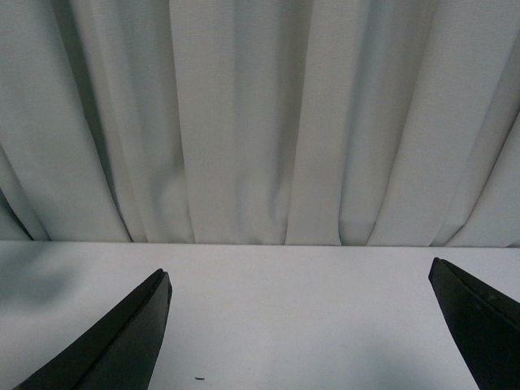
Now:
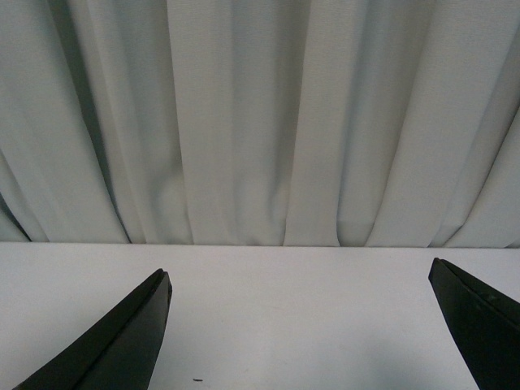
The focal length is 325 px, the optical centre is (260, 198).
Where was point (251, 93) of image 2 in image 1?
[253, 91]
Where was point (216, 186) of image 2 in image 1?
[218, 185]
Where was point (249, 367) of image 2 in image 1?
[250, 366]
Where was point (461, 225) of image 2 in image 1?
[463, 224]
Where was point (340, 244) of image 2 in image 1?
[342, 244]
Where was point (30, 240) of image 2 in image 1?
[32, 238]
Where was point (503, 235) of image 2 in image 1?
[504, 234]
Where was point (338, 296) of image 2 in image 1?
[339, 296]
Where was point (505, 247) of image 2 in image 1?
[507, 246]
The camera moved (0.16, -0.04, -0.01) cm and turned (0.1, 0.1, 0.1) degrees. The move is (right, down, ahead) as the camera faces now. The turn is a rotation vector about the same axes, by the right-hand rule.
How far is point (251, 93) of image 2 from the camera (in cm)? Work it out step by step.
In image 1: (253, 91)
Lens distortion: small
With the camera's turn undone = (253, 91) rotated by (-0.1, -0.1, -0.1) degrees = (252, 92)
Shift in x = 252 − 251 = 1 px, too small to triangulate
Depth by eye ≈ 36.6 cm
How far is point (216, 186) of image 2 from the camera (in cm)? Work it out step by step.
In image 1: (218, 185)
Lens distortion: small
With the camera's turn undone = (218, 185) rotated by (-0.1, -0.1, -0.1) degrees = (217, 186)
Shift in x = 217 − 216 = 1 px, too small to triangulate
Depth by eye ≈ 43.8 cm
